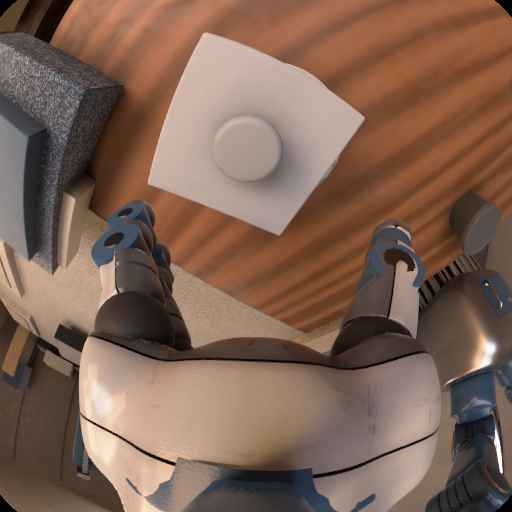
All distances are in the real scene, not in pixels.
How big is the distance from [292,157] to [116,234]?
11.2cm

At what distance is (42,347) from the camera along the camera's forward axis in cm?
114.9

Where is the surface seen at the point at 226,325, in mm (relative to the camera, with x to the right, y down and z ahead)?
(-90, 212, 617)

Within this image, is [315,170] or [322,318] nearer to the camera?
[315,170]

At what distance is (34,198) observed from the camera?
0.435 feet

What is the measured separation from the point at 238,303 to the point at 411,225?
427mm

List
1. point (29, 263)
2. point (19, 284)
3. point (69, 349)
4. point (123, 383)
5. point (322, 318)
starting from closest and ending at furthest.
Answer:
1. point (123, 383)
2. point (322, 318)
3. point (29, 263)
4. point (19, 284)
5. point (69, 349)

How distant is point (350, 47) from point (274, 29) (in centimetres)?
6.9

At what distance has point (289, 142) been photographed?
119 millimetres

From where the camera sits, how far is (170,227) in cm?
25.0

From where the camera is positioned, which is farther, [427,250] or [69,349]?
[69,349]

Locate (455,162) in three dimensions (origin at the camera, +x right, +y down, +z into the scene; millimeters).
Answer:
(263, -123, 169)

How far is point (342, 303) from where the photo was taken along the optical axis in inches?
14.62

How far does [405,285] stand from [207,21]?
23.3cm

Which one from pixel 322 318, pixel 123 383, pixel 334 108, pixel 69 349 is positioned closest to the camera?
pixel 123 383

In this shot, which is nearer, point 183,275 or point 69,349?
point 183,275

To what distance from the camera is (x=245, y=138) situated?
99 millimetres

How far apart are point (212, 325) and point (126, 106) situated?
1.962 ft

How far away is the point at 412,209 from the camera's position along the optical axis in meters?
0.226

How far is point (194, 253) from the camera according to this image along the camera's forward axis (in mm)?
281

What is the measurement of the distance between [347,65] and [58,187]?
0.301 metres

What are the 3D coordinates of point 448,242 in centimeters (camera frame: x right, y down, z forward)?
(34.1, -2.4, 26.4)

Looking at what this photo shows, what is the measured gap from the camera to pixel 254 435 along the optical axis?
2.3cm
